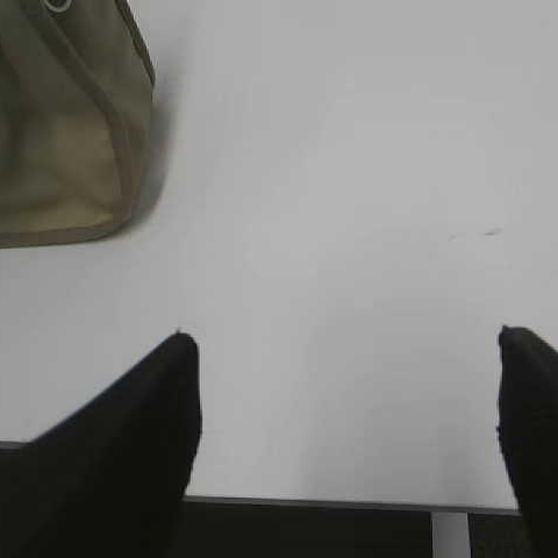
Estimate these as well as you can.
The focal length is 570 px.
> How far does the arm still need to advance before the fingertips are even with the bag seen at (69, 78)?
The bag seen at (69, 78): 238 mm.
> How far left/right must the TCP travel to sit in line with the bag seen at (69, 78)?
Close to 153 mm left.
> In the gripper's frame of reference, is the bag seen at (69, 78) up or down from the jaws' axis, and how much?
You'd move 32 mm up.
